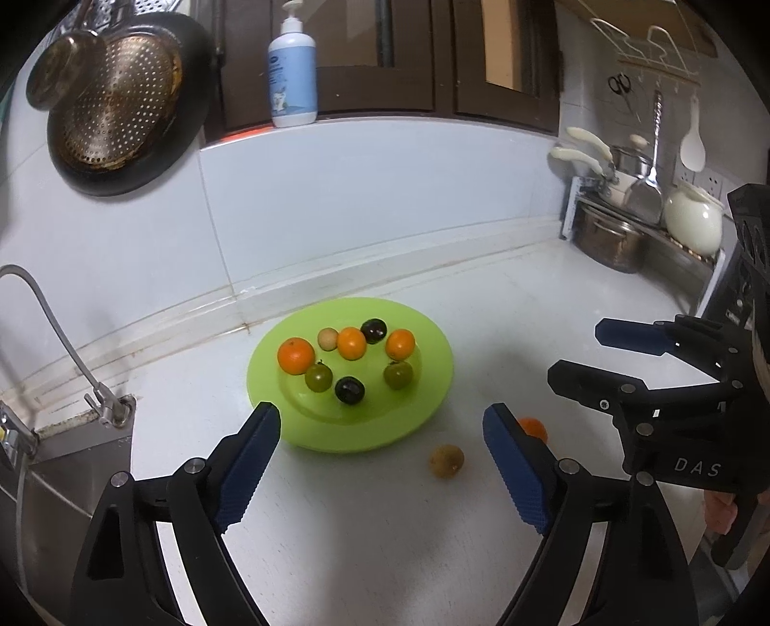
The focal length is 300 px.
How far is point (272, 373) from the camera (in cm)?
30.2
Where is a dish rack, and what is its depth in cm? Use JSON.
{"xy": [583, 192], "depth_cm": 52.1}
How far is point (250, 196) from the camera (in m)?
0.31
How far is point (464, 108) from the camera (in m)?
0.42
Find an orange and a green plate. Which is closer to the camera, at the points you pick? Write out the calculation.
Orange: at (295, 353), depth ≈ 29.8 cm
Green plate: at (314, 420), depth ≈ 26.0 cm
Depths: 26.0 < 29.8
Closer to the camera: green plate
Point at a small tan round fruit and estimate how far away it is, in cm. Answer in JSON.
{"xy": [447, 459], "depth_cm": 21.1}
